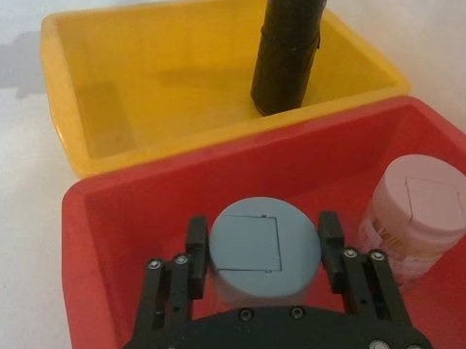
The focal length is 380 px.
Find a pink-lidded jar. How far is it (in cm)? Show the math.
Position in the image: (421, 211)
Edge pixels: (381, 179), (451, 247)
Span in the image = sqrt((451 - 381)^2 + (247 - 179)^2) = 98 px
Actual span: about 4.7 cm
Depth = focal length * actual span / span in the image = 380 * 4.7 / 98 = 18.2 cm
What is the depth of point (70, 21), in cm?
30.1
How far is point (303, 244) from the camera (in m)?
0.169
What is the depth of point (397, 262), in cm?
20.3
